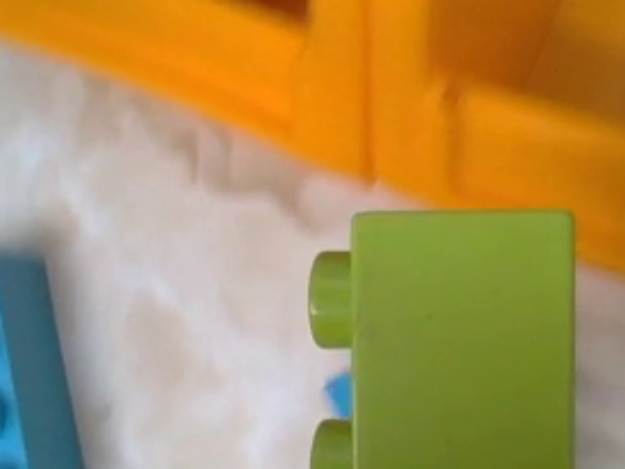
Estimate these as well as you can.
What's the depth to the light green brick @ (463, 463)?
0.076m
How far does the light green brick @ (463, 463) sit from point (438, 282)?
0.016m
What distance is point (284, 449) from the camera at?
0.198m
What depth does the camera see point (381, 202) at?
0.200m
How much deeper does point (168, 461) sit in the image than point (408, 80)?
0.061m
